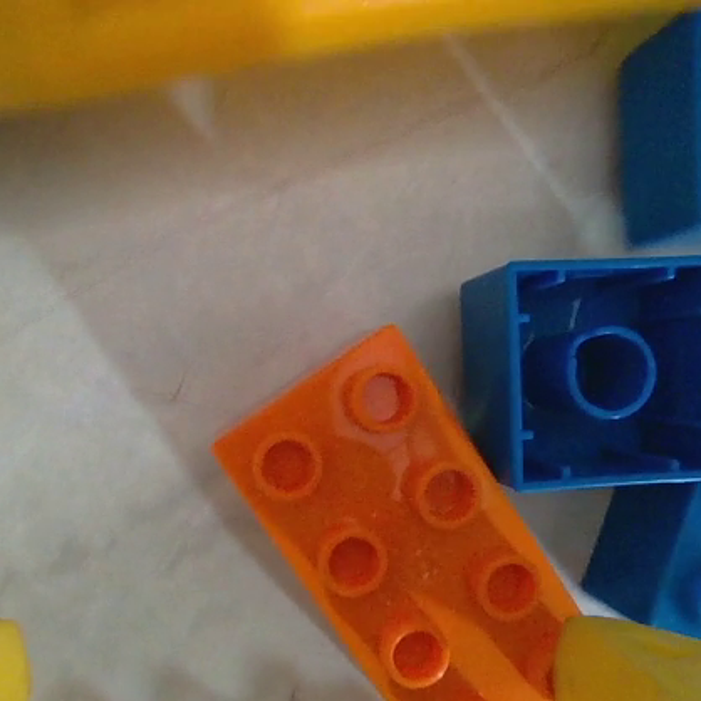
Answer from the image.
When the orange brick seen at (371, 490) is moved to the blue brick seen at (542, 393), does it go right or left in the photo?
right
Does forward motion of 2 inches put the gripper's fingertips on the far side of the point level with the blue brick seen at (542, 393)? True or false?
true
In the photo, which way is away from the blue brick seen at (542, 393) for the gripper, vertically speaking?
down
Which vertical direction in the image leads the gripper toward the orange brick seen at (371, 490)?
up
